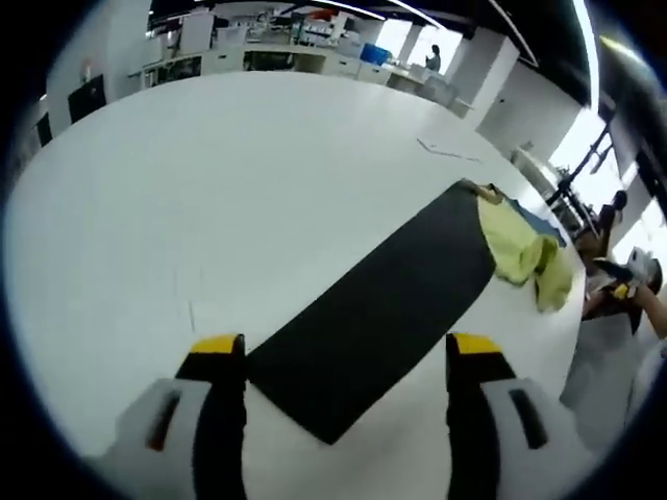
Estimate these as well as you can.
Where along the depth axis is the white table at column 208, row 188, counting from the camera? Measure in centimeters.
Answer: 21.4
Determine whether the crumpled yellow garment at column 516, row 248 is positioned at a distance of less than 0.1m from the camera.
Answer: no
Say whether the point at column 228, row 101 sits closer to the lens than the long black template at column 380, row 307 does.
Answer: no
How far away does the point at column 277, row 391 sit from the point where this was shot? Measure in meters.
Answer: 0.123
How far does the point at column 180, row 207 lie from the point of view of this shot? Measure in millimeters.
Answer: 189
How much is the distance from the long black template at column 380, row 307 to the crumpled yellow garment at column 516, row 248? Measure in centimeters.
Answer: 31.2
